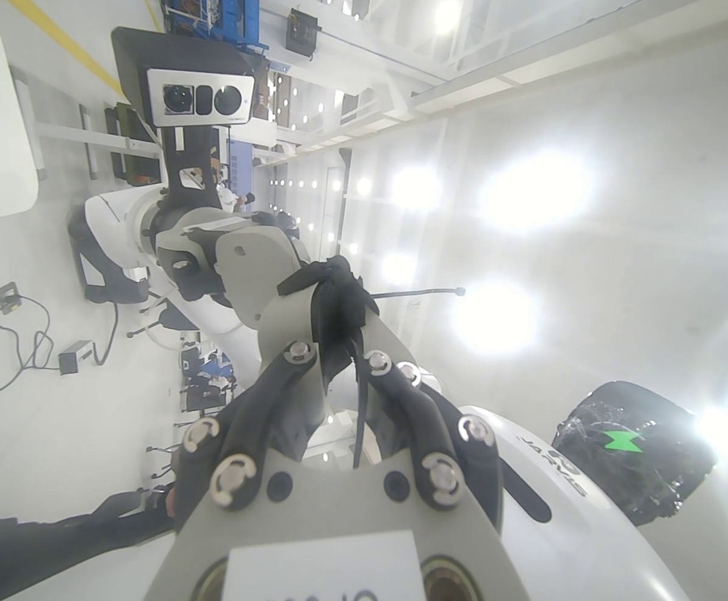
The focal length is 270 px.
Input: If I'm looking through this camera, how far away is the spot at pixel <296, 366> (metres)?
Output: 0.09 metres
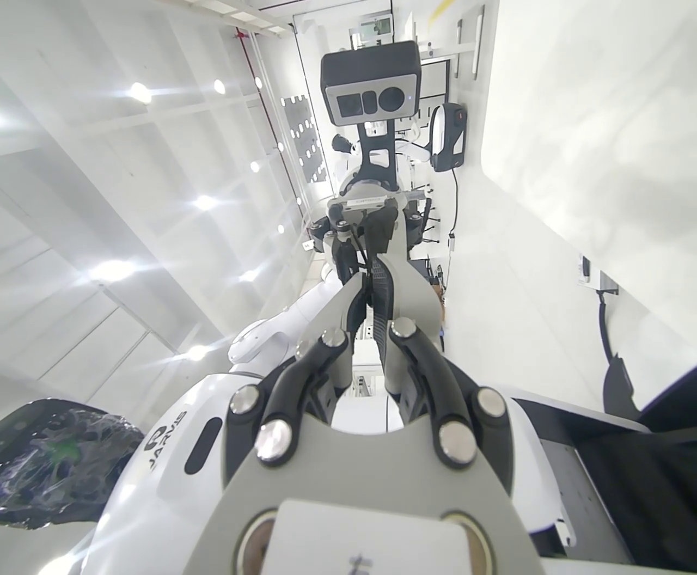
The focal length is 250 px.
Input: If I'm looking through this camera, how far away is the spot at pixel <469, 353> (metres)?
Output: 3.10 metres
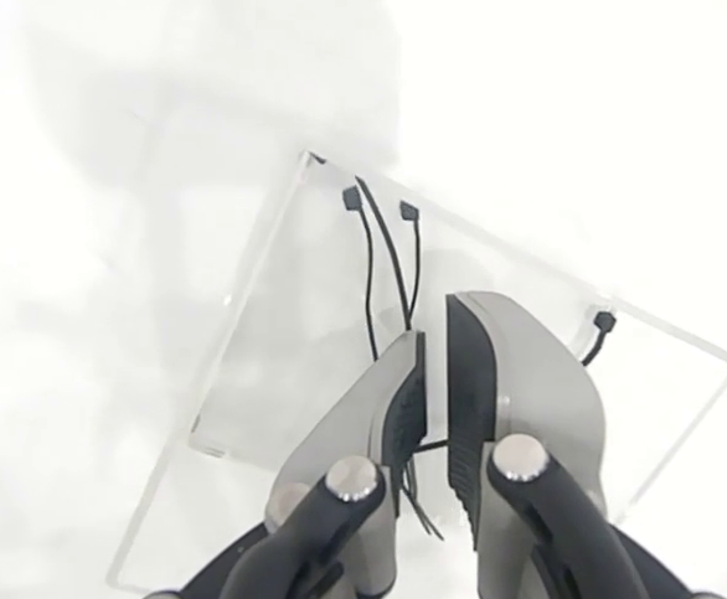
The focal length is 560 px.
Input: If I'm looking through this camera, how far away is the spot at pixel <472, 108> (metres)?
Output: 0.12 metres
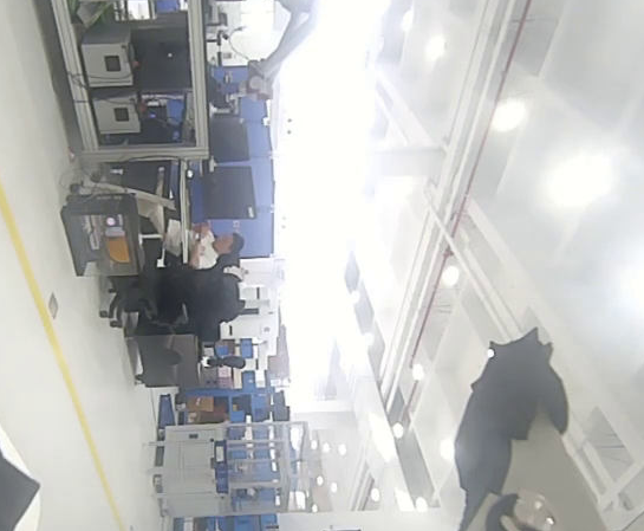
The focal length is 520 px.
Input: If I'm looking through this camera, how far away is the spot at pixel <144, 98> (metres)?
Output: 3.38 metres
